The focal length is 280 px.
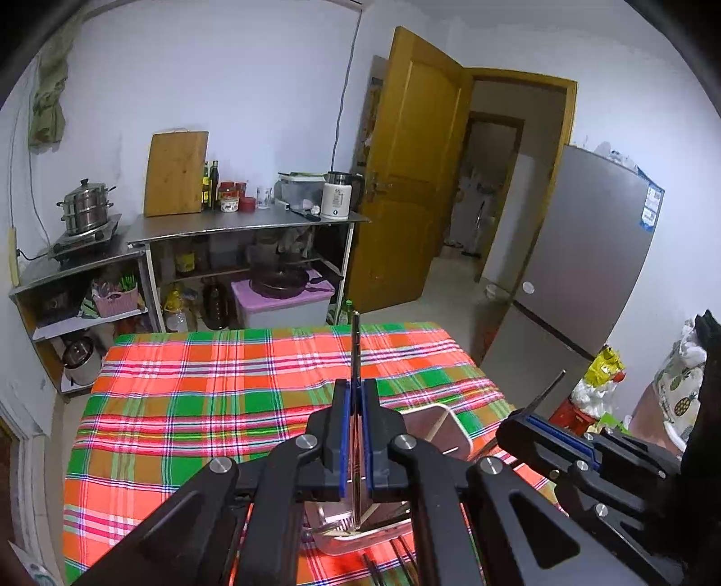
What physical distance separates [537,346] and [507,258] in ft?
6.52

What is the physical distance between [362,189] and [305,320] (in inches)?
30.14

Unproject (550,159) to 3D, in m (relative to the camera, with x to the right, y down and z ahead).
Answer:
(1.921, -1.552, 1.922)

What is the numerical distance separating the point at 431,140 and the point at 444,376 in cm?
163.5

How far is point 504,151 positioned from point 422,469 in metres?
3.71

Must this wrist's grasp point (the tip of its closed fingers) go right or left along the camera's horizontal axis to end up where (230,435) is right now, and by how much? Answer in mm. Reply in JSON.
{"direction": "left", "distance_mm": 170}

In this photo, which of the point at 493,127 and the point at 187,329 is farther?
the point at 493,127

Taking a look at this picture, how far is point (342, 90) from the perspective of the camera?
131.6 cm

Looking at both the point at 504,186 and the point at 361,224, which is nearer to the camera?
the point at 361,224

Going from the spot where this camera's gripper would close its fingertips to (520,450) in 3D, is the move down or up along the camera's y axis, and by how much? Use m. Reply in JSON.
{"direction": "down", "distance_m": 0.031}

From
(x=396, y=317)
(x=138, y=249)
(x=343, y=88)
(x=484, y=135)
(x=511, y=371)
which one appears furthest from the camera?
(x=484, y=135)

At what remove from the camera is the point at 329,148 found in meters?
1.52

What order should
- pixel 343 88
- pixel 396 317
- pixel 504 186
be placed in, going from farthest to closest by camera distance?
pixel 504 186, pixel 396 317, pixel 343 88

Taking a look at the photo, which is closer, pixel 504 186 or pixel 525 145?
pixel 525 145

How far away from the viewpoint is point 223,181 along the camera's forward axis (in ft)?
4.15

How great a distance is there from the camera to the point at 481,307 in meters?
2.48

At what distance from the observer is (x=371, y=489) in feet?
0.22

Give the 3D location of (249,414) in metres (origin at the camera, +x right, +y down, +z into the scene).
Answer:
(-0.154, 0.141, 0.356)

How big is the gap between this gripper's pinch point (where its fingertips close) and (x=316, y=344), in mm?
415

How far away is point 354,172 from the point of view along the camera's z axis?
173.0 centimetres

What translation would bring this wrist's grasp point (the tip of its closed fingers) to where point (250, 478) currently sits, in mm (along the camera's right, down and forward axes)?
(-30, 12, -65)

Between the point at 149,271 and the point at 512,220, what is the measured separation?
3.12 meters

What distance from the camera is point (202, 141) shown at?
3.394 ft

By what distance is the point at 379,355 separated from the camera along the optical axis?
544mm

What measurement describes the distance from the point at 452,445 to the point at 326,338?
0.36 meters

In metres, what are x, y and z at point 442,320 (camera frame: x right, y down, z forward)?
(0.676, 0.038, 2.133)

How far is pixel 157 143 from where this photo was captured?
0.91 m
